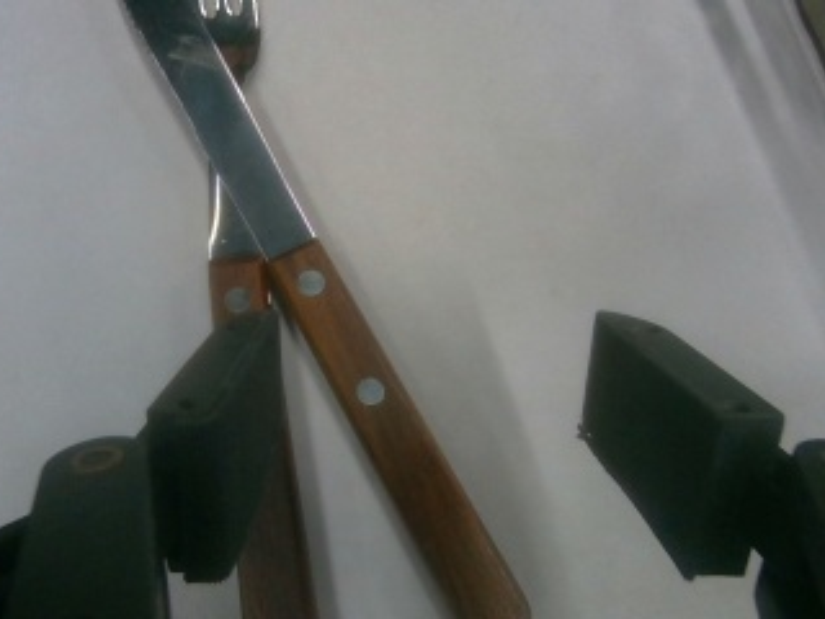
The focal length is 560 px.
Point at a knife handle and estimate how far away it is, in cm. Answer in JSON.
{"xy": [470, 568], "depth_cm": 12.4}
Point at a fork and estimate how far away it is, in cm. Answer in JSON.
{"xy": [277, 573], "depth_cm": 10.1}
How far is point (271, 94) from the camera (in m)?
0.14
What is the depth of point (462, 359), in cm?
13.7
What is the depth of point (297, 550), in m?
0.11
